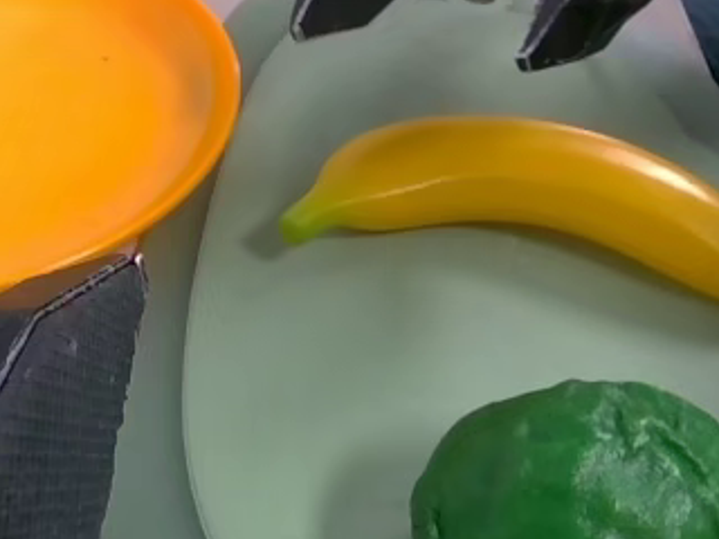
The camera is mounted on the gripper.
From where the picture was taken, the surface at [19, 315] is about 3.0 inches away.
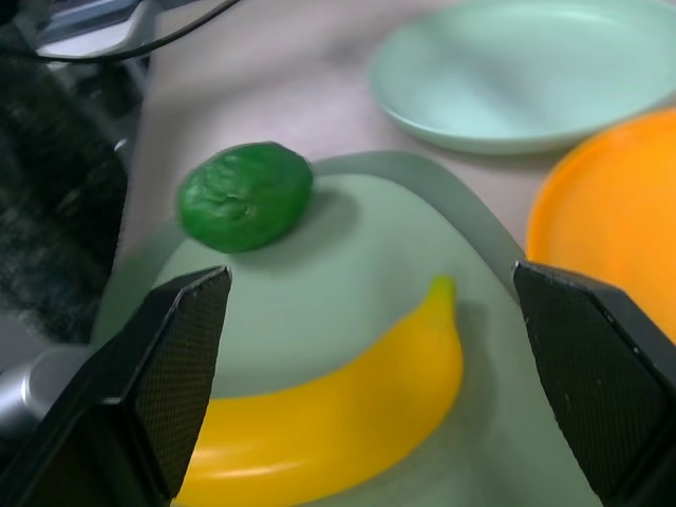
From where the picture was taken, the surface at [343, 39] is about 15.1 inches away.
